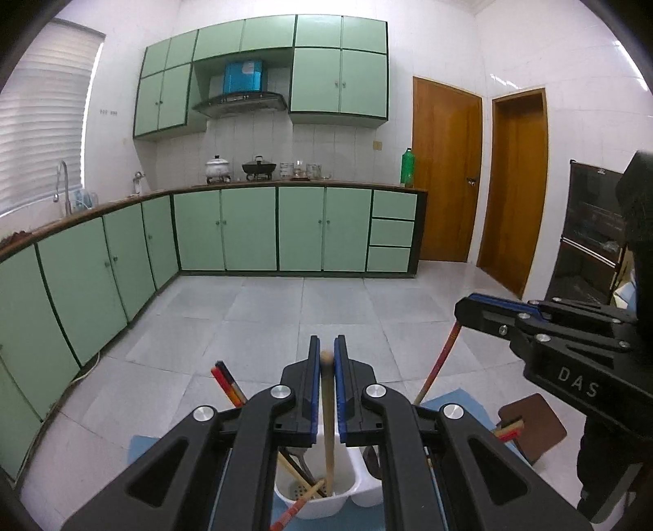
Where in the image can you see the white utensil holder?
(326, 500)

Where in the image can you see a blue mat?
(141, 445)

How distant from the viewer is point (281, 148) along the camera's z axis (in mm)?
2122

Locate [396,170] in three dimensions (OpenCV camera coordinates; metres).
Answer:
(0.698, -1.065, 2.245)

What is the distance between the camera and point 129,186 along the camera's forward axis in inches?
65.71

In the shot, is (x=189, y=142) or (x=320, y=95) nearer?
(x=320, y=95)

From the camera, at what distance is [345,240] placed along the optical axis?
1.977m

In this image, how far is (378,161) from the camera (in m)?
2.206

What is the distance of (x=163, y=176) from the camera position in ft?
6.938

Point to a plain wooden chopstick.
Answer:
(328, 412)

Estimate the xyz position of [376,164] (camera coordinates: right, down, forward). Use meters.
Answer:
(0.483, -1.100, 2.219)

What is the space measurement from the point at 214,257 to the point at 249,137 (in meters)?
1.189

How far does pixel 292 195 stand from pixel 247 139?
0.899 m

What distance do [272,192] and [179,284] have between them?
1.091 m

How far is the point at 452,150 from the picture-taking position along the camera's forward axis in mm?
2152

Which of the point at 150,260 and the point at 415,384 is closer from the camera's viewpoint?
the point at 415,384

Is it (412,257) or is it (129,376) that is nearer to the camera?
(129,376)

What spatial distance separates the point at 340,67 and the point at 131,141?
1983 mm

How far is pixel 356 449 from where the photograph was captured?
0.190 metres

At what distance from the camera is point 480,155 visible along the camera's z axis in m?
2.166

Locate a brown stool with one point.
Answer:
(538,425)
